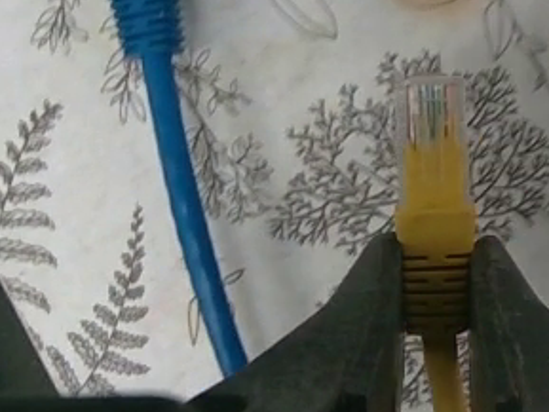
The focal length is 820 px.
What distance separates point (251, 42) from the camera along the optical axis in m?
0.177

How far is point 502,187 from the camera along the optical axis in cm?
16.7

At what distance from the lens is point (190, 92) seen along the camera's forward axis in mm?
180

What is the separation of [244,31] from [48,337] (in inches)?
3.04

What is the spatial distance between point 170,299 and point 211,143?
0.034 m

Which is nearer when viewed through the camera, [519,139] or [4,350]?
[519,139]

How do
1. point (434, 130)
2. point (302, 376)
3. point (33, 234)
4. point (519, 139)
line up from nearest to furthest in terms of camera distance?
point (302, 376), point (434, 130), point (519, 139), point (33, 234)

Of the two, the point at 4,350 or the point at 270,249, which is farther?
the point at 4,350

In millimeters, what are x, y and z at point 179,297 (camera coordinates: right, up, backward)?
(-19, -19, -183)

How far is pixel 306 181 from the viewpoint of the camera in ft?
0.576

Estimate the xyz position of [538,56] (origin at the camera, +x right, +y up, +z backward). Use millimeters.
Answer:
(55, 31, -164)

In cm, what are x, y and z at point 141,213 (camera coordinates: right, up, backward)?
(-2.7, -0.1, -18.3)

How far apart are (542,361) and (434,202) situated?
4.9 centimetres

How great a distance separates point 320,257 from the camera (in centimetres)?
17.6

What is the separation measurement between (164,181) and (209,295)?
2.4 cm

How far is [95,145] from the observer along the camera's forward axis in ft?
0.606

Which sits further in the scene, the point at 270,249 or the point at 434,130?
the point at 270,249

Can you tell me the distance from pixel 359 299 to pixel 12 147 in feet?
0.344

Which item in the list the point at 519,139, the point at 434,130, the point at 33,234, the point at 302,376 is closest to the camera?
the point at 302,376

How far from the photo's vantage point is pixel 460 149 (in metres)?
0.131

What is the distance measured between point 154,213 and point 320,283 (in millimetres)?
38

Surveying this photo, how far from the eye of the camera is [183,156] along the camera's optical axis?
166mm

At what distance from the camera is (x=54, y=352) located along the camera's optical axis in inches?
7.44
